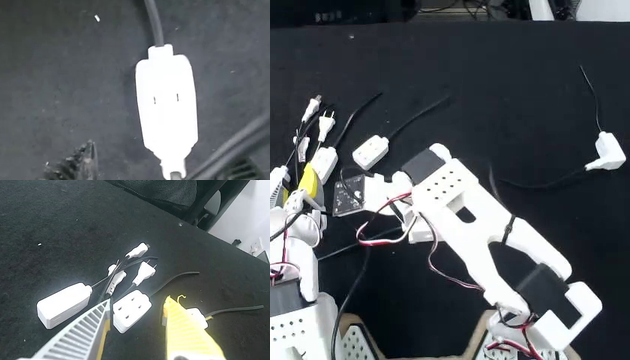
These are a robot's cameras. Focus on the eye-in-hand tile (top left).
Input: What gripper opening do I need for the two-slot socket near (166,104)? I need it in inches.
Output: 1.2 inches.
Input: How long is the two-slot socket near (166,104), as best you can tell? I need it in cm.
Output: 6.8 centimeters.
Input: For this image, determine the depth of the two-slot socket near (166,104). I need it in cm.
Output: 15.0 centimeters.
